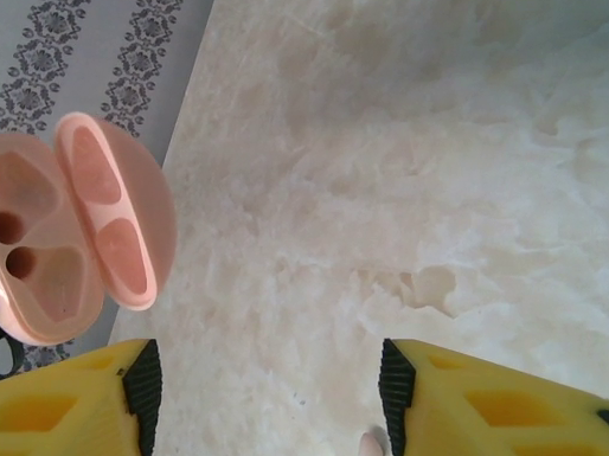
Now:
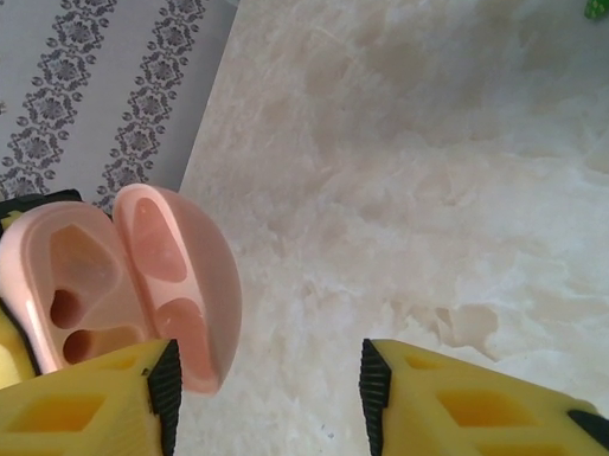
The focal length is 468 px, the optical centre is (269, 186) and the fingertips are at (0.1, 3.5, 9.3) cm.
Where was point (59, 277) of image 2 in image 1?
[1, 200]
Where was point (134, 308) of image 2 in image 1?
[75, 230]
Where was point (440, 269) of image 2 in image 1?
[403, 236]
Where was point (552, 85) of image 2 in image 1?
[505, 55]
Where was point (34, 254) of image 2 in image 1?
out of view
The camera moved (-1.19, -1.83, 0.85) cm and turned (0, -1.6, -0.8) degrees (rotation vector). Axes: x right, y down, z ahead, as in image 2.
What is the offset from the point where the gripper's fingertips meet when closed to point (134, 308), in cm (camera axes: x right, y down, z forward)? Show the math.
In image 1: (75, 230)
Lens distortion: small
With the camera's turn undone = (75, 230) rotated by (0, 1.6, 0.8) degrees = (90, 227)
Disparity in y = 227 - 308 = -81 px
Pixels from centre = 227 - 186 = 41 px
Depth = (focal length * move down - pixels from centre * move ahead) / disparity = (468 * (-1.83) - 41 * 0.85) / (-81) = (-856.44 - 34.85) / (-81) = -891.29 / (-81) = 11.0 cm
Right of the camera = (x - centre x) * depth / focal length = (134 - 269) * 11.0 / 468 = -3.2 cm
Down from the camera = (y - centre y) * depth / focal length = (308 - 186) * 11.0 / 468 = 2.9 cm
From the fingertips = (right, down, depth) - fingertips = (-3.2, 2.9, 11.0) - (0.1, 3.5, 9.3) = (-3.3, -0.6, 1.7) cm
Between the fingers? no
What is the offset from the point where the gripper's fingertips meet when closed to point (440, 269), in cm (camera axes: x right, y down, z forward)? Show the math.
In image 1: (403, 236)
Lens distortion: small
With the camera's turn undone = (403, 236) rotated by (0, 1.6, 0.8) degrees = (417, 238)
Disparity in y = 238 - 269 = -31 px
Pixels from centre = 238 - 186 = 52 px
Depth = (focal length * move down - pixels from centre * move ahead) / disparity = (468 * (-1.83) - 52 * 0.85) / (-31) = (-856.44 - 44.2) / (-31) = -900.64 / (-31) = 29.1 cm
Right of the camera = (x - centre x) * depth / focal length = (440 - 269) * 29.1 / 468 = 10.6 cm
Down from the camera = (y - centre y) * depth / focal length = (269 - 186) * 29.1 / 468 = 5.2 cm
From the fingertips = (right, down, depth) - fingertips = (10.6, 5.2, 29.1) - (0.1, 3.5, 9.3) = (10.5, 1.7, 19.8) cm
Between the fingers? no
